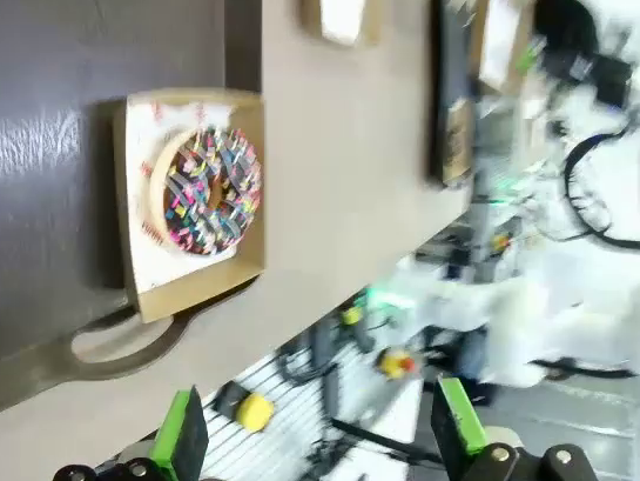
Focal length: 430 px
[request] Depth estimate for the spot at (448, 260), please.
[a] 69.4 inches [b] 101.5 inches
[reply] [b]
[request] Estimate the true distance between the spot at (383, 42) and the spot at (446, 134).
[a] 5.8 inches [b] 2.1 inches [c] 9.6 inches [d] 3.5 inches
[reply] [c]
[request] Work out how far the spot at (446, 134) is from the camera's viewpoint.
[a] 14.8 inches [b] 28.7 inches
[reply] [b]
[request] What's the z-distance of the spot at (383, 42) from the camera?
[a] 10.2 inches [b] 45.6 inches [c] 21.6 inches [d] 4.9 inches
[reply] [c]
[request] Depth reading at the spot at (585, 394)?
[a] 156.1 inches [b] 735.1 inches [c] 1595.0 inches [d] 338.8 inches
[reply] [a]
